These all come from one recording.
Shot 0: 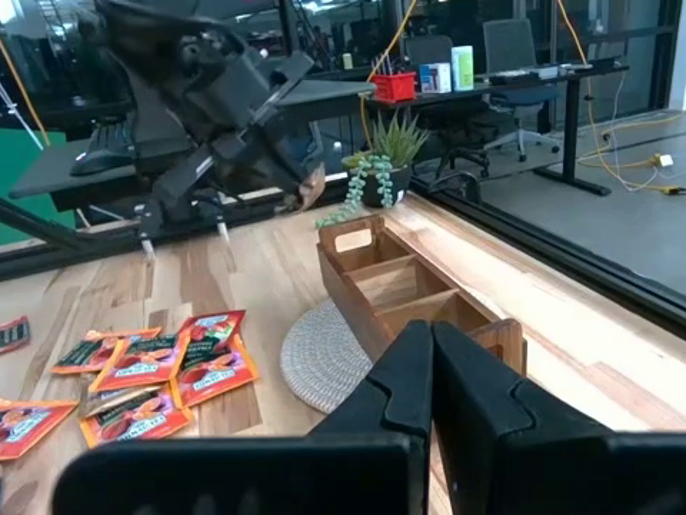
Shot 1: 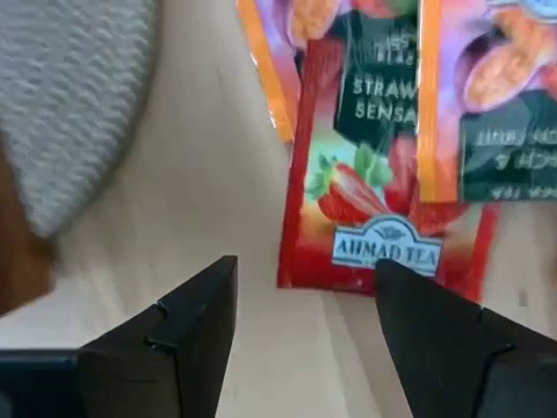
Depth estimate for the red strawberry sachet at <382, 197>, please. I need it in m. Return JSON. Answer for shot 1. {"estimate_m": 0.11}
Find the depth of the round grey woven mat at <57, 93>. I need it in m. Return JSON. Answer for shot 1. {"estimate_m": 0.12}
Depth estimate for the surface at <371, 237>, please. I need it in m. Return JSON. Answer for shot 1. {"estimate_m": 0.12}
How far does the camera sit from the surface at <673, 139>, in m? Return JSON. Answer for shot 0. {"estimate_m": 3.75}
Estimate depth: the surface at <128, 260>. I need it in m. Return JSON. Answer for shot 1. {"estimate_m": 0.13}
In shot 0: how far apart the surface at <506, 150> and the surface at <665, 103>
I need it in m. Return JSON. {"estimate_m": 2.24}
